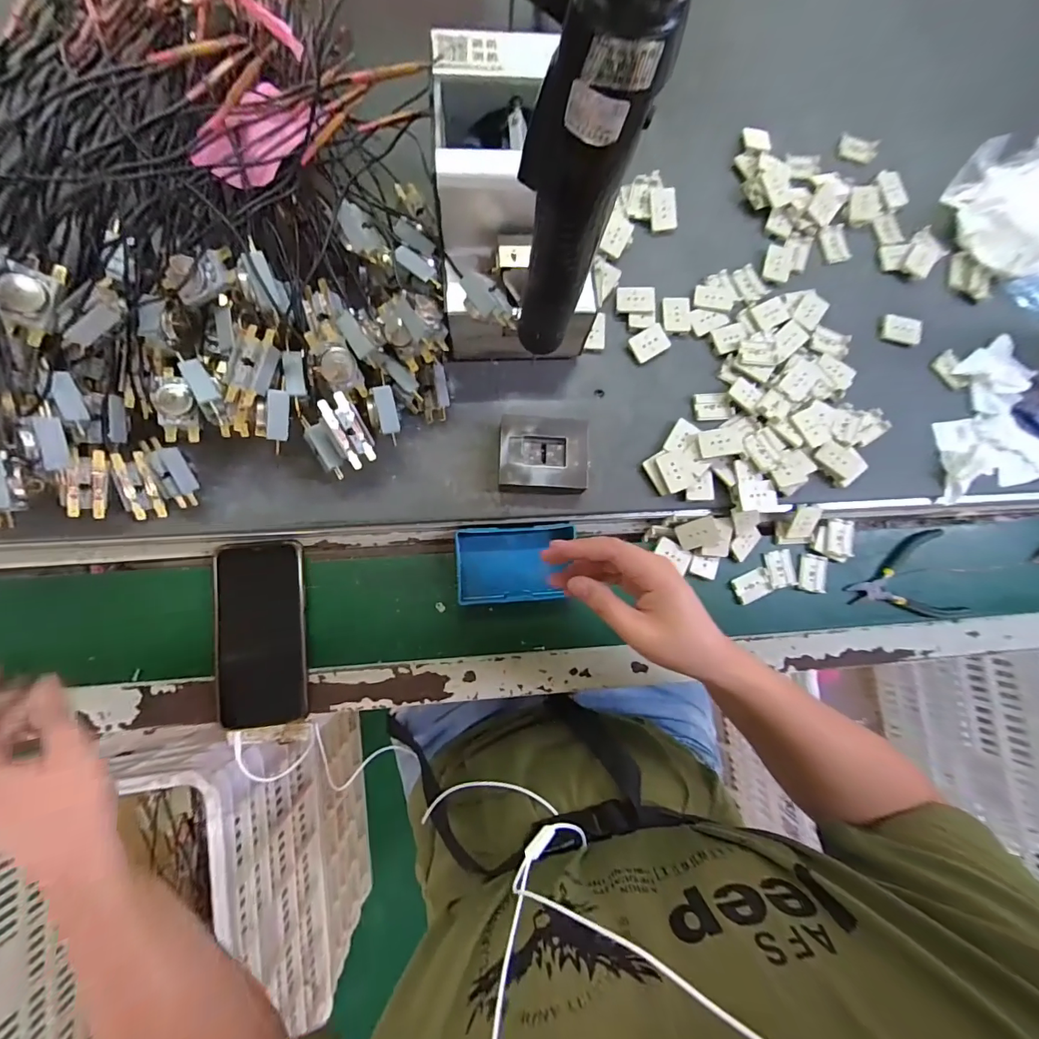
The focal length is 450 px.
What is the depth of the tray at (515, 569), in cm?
44.3
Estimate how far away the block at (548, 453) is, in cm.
42.3
